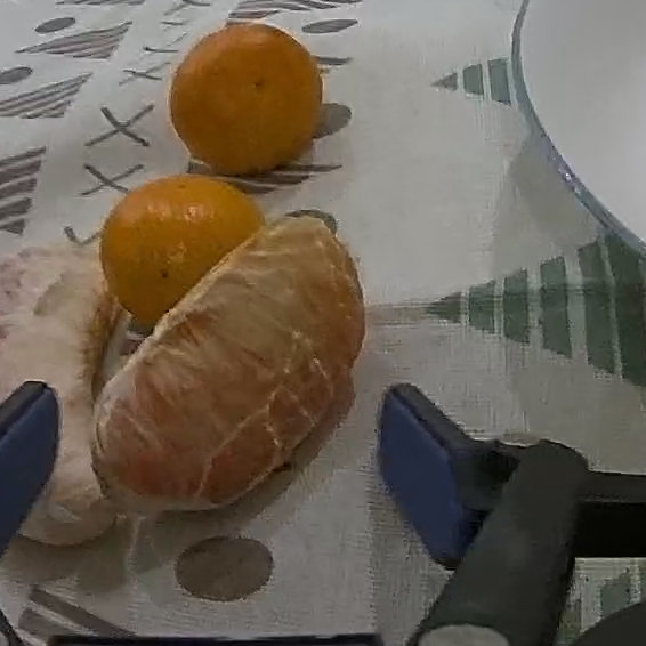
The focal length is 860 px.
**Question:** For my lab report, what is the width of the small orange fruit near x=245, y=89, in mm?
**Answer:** 41

